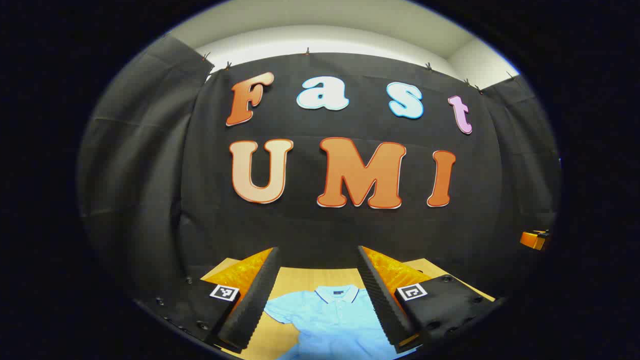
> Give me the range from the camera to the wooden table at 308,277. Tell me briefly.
Maybe 587 mm.
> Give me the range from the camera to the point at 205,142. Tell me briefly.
Maybe 695 mm.
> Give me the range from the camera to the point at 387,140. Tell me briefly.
Maybe 610 mm.
